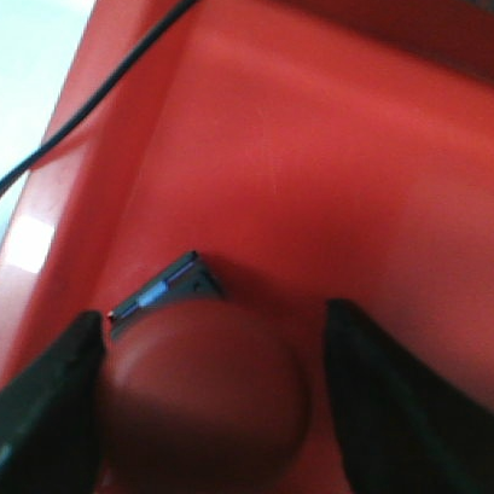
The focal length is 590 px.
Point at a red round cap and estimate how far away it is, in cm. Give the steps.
Location: (203, 406)
Edge pixels: (99, 397), (307, 397)
Size in pixels = 307 - 99 = 208 px
True size ≈ 3.5 cm
Distance = focal length * true size / size in pixels = 590 * 3.5 / 208 = 9.9 cm
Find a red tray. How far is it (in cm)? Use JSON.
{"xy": [344, 132], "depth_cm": 18.5}
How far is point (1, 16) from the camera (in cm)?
17.7
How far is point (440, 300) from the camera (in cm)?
18.5
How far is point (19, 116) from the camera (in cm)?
17.6
